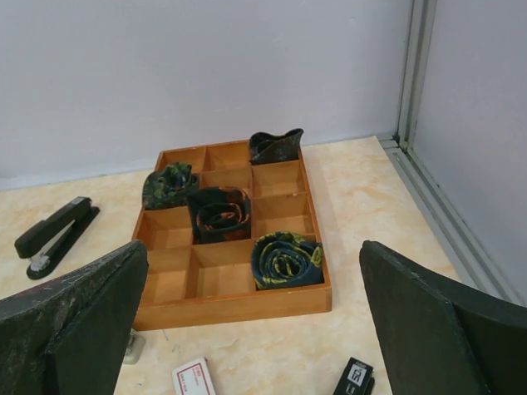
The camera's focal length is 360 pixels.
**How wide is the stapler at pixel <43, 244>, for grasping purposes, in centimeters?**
6cm

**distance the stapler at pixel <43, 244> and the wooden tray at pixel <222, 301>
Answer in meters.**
0.31m

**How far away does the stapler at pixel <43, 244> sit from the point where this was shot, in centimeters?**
53cm

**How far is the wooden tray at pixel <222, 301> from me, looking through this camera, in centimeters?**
41cm

